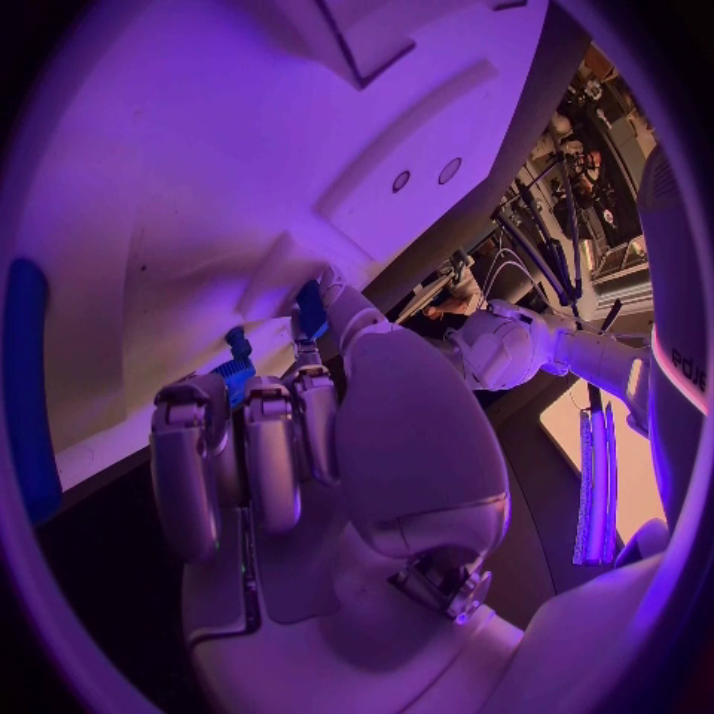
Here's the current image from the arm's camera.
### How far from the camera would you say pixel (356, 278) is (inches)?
About 7.3 in

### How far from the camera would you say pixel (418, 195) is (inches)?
About 4.5 in

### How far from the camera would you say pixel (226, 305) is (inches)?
About 3.7 in

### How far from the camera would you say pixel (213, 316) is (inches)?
About 3.6 in

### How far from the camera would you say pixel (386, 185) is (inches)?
About 3.5 in

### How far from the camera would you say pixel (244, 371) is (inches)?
About 6.1 in

